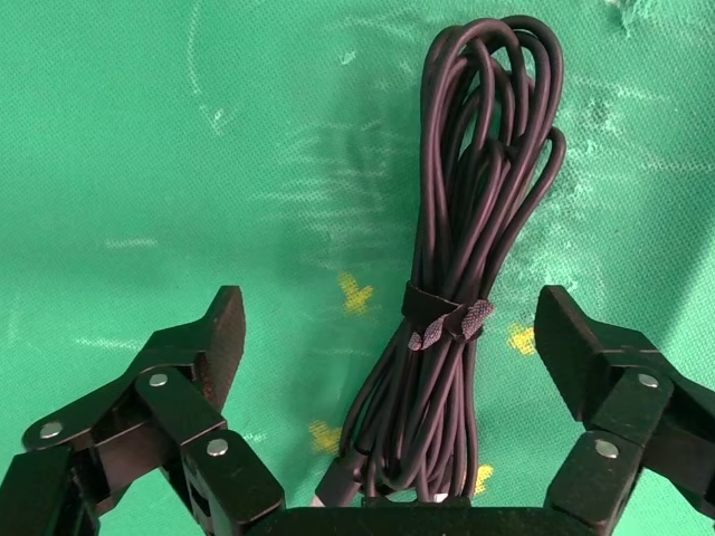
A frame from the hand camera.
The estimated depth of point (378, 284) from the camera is 18 cm.
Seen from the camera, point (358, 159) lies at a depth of 16 cm.
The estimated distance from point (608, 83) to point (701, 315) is 9 cm.
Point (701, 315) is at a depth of 17 cm.
